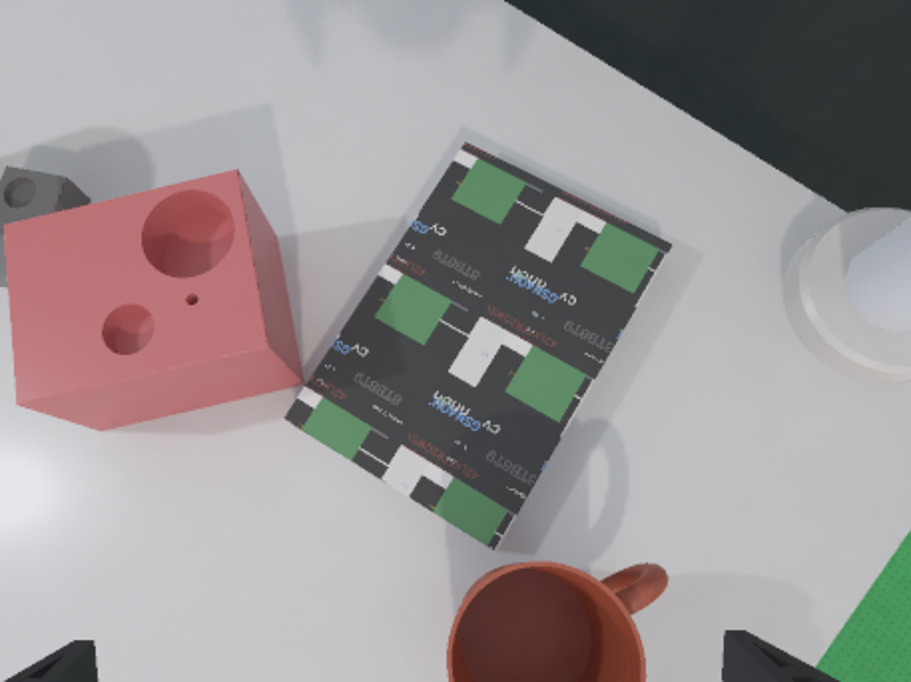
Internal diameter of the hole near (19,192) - 0.02 m
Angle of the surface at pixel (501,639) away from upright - 90°
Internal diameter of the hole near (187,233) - 0.05 m
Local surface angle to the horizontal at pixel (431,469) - 0°
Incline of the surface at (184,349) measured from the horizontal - 0°
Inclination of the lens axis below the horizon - 73°
